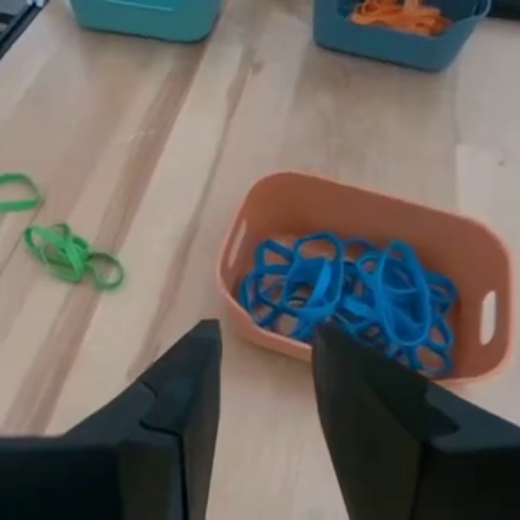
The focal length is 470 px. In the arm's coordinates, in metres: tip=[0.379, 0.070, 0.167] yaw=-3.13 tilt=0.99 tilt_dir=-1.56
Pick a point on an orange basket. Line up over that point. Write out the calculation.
Orange basket: pixel (298, 204)
Spot straight below the gripper: (244, 485)
Error right in the image ≈ 0.036 m
Error up in the image ≈ 0.159 m
Image right, in the arm's axes = (cos(yaw), sin(yaw)) = (cos(-3.13), sin(-3.13)) = (-1.000, -0.012)
Image up, in the arm's axes = (-sin(yaw), cos(yaw)) = (0.012, -1.000)
Move = error right · image right + error up · image up = 0.036 · (-1.000, -0.012) + 0.159 · (0.012, -1.000) = (-0.034, -0.159) m
Target = tip + move = (0.379, 0.070) + (-0.034, -0.159) = (0.345, -0.089) m
Length of the move = √((-0.034)² + (-0.159)²) = 0.163 m
Lined up before the move (within 0.02 m)? 0.163 ≥ 0.02, so no
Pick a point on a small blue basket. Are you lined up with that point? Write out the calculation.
Small blue basket: pixel (426, 52)
Spot straight below the gripper: (244, 485)
Error right in the image ≈ 0.172 m
Error up in the image ≈ 0.355 m
Image right, in the arm's axes = (cos(yaw), sin(yaw)) = (cos(-3.13), sin(-3.13)) = (-1.000, -0.012)
Image up, in the arm's axes = (-sin(yaw), cos(yaw)) = (0.012, -1.000)
Move = error right · image right + error up · image up = 0.172 · (-1.000, -0.012) + 0.355 · (0.012, -1.000) = (-0.168, -0.357) m
Target = tip + move = (0.379, 0.070) + (-0.168, -0.357) = (0.211, -0.287) m
Length of the move = √((-0.168)² + (-0.357)²) = 0.395 m
Lined up (within 0.02 m)? 0.395 ≥ 0.02, so no
